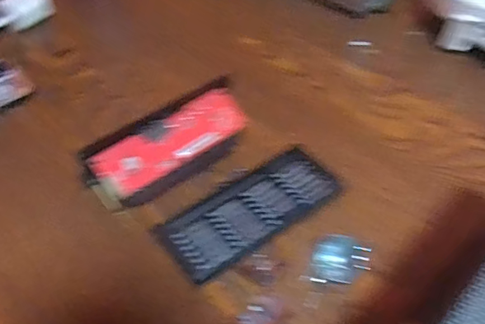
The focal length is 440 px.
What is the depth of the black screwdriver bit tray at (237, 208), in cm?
36.6
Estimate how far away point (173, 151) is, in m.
0.351
